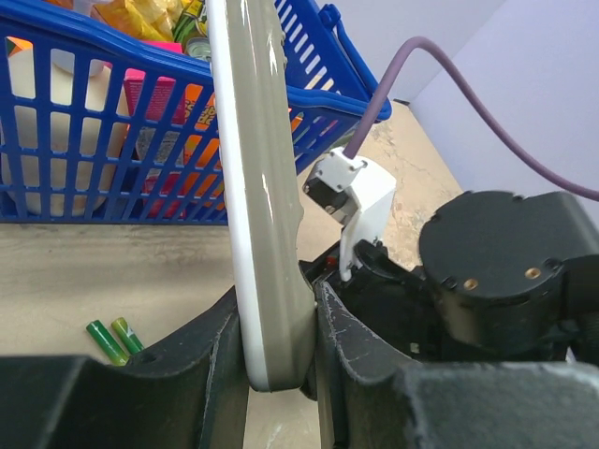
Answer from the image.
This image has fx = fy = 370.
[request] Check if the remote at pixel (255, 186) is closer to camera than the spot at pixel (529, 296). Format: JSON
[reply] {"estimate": true}
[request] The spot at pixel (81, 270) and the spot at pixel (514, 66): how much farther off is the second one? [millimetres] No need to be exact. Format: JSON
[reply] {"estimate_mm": 488}
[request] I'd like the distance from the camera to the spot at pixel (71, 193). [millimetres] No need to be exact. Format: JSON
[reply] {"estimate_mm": 267}
